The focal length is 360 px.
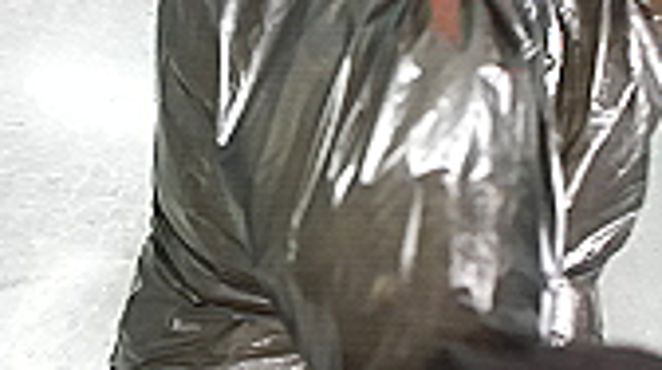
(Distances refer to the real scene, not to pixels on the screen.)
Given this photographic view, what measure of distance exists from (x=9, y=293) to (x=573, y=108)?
1.898 ft

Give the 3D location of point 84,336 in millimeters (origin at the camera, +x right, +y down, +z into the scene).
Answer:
(-312, 192, 452)

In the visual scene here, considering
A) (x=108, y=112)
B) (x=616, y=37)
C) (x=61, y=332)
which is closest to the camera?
(x=616, y=37)

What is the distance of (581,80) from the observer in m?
0.137

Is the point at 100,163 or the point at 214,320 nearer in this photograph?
the point at 214,320

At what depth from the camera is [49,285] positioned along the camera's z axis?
44.3 centimetres

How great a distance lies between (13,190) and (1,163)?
0.120 ft

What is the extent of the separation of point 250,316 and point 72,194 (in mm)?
444

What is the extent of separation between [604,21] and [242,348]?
0.191 m

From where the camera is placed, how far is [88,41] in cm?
50.6

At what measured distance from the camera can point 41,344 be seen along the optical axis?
1.419 ft

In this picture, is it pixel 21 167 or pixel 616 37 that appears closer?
pixel 616 37

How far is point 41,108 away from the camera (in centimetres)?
46.7

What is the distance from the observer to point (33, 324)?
432 mm

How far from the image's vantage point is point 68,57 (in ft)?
1.614

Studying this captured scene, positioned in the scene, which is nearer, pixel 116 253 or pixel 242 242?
pixel 242 242

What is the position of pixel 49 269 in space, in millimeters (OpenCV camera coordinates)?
(-351, 106, 445)

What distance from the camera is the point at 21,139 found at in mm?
452

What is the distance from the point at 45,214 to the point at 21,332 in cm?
14.2

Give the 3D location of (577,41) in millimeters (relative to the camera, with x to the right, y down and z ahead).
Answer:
(94, -55, 137)

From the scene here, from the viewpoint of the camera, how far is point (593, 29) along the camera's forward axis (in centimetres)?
13.6

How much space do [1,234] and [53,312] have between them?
11.3cm

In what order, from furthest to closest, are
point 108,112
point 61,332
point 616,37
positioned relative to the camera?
point 108,112
point 61,332
point 616,37
